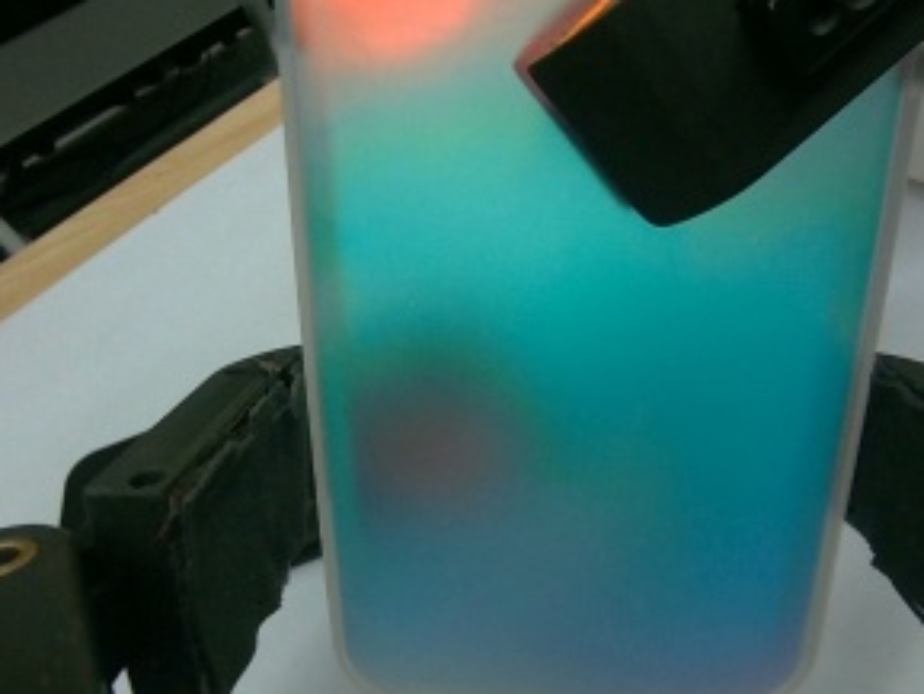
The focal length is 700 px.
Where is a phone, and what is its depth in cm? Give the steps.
Position in the image: (586, 369)
Opposite edges: (305, 345), (871, 345)
Apparent size = 871 - 305 = 566 px
True size ≈ 6.4 cm
Depth = focal length · true size / apparent size = 700 · 6.4 / 566 = 7.9 cm
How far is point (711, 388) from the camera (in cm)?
7.9
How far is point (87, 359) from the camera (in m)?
0.312
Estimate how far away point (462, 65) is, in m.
0.069
